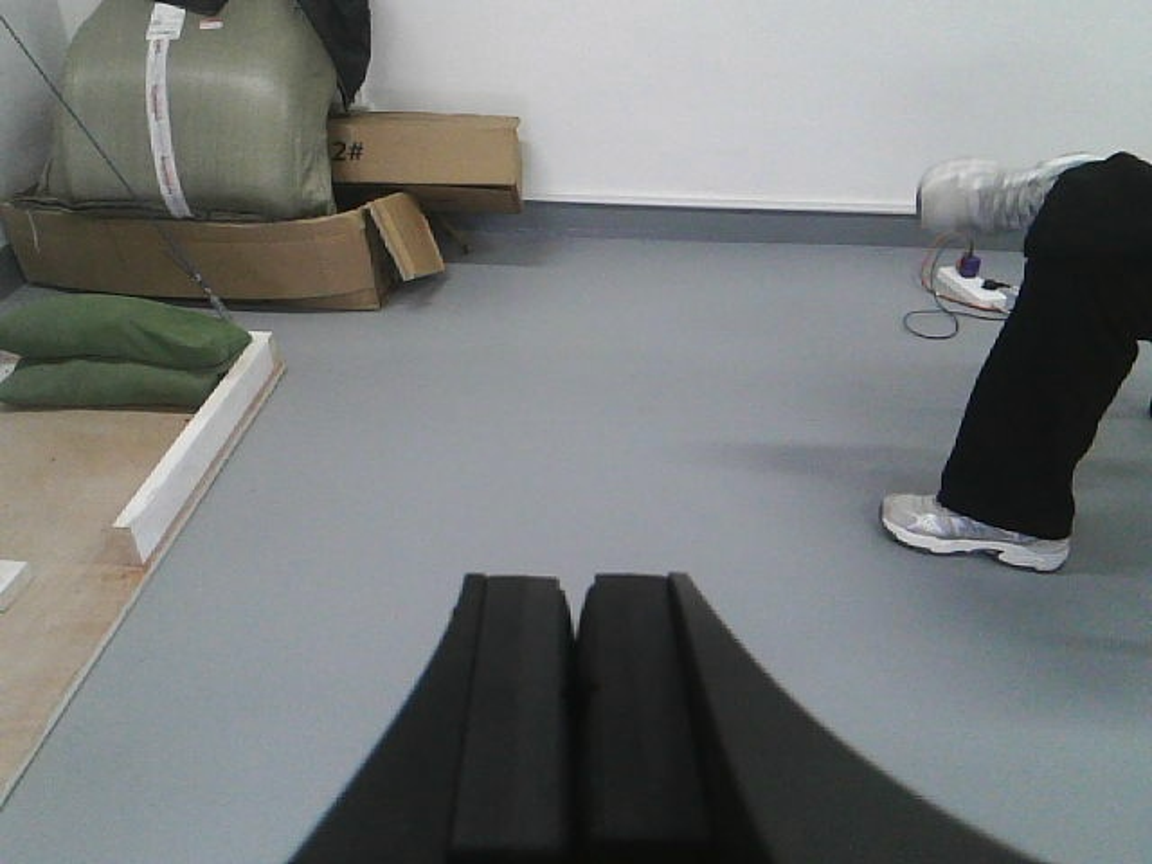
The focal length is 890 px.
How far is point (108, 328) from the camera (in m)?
1.749
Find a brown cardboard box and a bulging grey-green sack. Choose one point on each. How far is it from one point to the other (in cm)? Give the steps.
Brown cardboard box: at (454, 161), depth ≈ 231.7 cm
Bulging grey-green sack: at (249, 72), depth ≈ 203.2 cm
Difference across the image ≈ 44.1 cm
Depth difference = 231.7 - 203.2 = 28.5 cm
Straight-line distance = √(difference across the image² + depth difference²) = √(44.1² + 28.5²) = 52.5 cm
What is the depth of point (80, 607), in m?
1.348
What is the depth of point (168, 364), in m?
1.763
